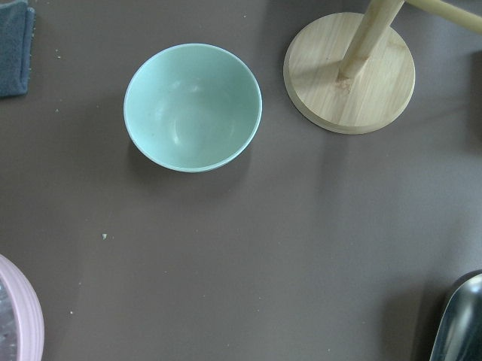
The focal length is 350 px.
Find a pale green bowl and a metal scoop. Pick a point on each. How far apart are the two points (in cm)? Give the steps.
Pale green bowl: at (193, 98), depth ~ 38.8 cm
Metal scoop: at (459, 334), depth ~ 32.2 cm
Difference in the image plane ~ 34.8 cm
Depth difference = 38.8 - 32.2 = 6.6 cm
Straight-line distance = sqrt(difference in the image plane**2 + depth difference**2) = sqrt(34.8**2 + 6.6**2) = 35.4 cm
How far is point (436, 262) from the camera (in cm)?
36.0
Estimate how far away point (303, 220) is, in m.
0.37
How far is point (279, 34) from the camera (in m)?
0.42
